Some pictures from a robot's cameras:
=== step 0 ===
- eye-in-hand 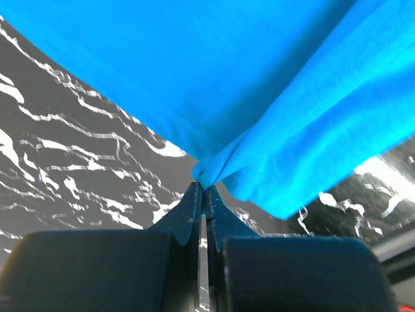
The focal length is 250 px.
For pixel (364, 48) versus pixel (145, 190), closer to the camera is pixel (364, 48).
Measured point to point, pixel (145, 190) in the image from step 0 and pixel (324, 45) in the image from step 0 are 153mm apart.
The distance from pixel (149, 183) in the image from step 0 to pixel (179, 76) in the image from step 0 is 88mm.
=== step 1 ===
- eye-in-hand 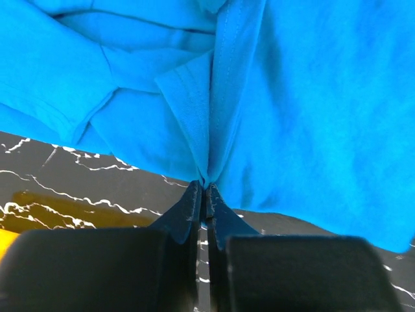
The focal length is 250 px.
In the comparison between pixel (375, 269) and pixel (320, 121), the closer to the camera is pixel (375, 269).
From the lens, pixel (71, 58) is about 182mm away.
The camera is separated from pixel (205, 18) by 155mm.
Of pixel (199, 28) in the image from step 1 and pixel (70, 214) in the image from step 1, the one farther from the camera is pixel (70, 214) in the image from step 1.
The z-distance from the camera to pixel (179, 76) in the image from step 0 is 138mm.
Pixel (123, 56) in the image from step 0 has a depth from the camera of 135mm.
